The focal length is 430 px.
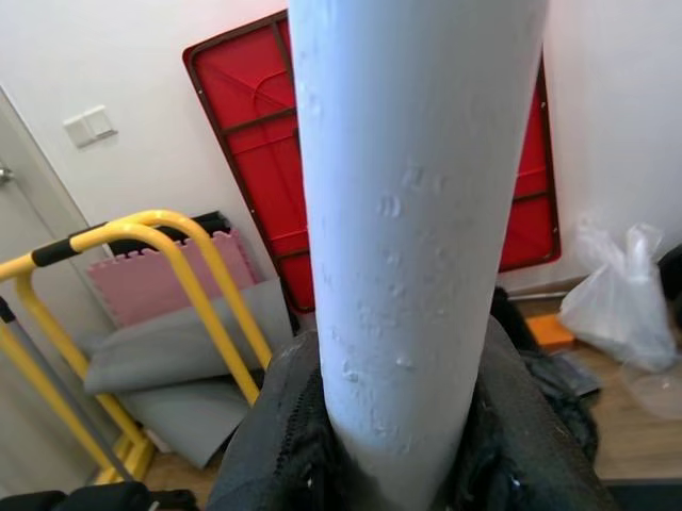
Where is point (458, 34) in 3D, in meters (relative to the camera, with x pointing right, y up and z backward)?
(0.013, 0.023, -0.047)

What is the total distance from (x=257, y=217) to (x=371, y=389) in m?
1.26

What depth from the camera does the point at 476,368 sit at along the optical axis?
2.58 inches

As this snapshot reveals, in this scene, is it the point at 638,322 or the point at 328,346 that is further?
the point at 638,322

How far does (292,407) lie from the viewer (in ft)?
0.20

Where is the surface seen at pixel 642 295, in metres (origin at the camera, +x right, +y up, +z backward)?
(0.737, -0.106, -1.060)

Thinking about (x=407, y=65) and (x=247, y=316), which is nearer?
(x=407, y=65)

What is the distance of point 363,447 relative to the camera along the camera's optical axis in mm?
64

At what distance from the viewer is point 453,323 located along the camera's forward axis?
0.202 ft

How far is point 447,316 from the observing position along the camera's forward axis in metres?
0.06

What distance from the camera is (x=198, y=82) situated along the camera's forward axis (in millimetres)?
1126

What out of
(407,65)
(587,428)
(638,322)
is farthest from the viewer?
(638,322)

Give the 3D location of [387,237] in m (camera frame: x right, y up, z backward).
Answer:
(0.006, 0.002, -0.057)

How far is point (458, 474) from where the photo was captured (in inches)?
2.55

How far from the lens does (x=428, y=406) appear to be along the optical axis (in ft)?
0.20

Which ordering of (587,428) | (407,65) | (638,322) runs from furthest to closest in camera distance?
(638,322) → (587,428) → (407,65)

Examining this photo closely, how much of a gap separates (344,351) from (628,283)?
1242 mm

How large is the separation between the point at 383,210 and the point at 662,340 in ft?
4.18

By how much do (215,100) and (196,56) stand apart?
11.3cm

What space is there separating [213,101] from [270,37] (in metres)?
0.23

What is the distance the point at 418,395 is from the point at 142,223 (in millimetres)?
1091

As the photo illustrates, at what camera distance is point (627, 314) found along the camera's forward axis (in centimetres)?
108.4

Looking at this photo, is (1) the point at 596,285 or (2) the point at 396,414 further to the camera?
(1) the point at 596,285
